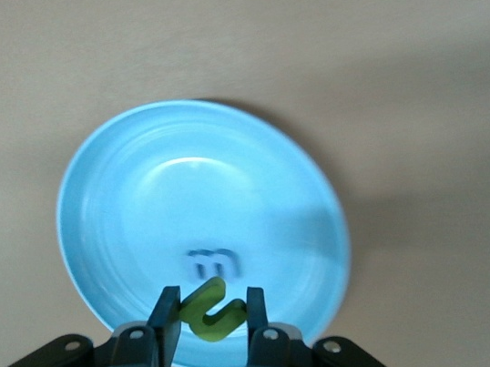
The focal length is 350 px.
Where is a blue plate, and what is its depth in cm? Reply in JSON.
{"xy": [183, 192], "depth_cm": 24.6}
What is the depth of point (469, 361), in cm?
24.4
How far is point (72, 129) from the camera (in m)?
0.255
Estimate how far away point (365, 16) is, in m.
0.196
